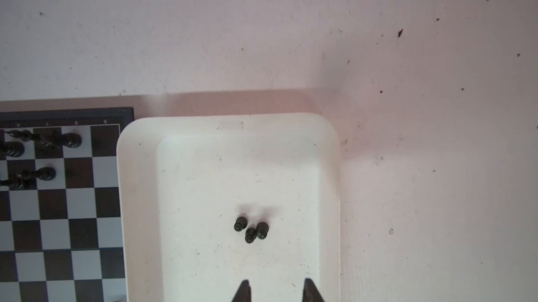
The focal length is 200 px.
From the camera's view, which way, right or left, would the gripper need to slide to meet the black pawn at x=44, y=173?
left
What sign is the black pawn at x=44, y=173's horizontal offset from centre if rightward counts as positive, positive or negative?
negative
